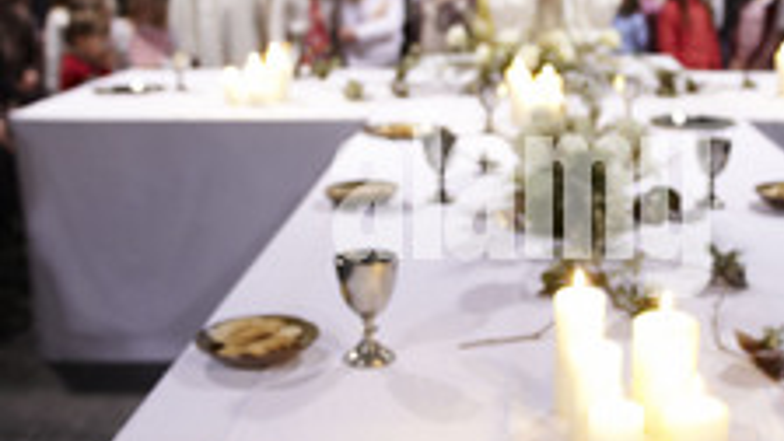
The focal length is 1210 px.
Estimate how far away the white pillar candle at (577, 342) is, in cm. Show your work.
Edge pixels: (573, 272), (572, 423)
Physical span ≈ 18.2 cm
Span in pixels = sqrt((573 - 572)^2 + (423 - 272)^2) = 151 px
Depth = focal length * physical span / span in pixels = 1210 * 18.2 / 151 = 145.8 cm
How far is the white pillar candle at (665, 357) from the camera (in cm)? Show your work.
Edge pixels: (652, 309), (652, 431)
Physical span ≈ 13.6 cm
Span in pixels = 431 - 309 = 122 px
Depth = focal length * physical span / span in pixels = 1210 * 13.6 / 122 = 134.9 cm
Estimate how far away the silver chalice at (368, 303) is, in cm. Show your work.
Edge pixels: (364, 249), (379, 368)
Physical span ≈ 16.0 cm
Span in pixels = sqrt((379 - 364)^2 + (368 - 249)^2) = 120 px
Depth = focal length * physical span / span in pixels = 1210 * 16.0 / 120 = 161.3 cm
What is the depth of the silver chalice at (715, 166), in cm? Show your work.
Edge pixels: (713, 132), (713, 209)
Physical span ≈ 14.9 cm
Span in pixels = 209 - 132 = 77 px
Depth = focal length * physical span / span in pixels = 1210 * 14.9 / 77 = 234.1 cm
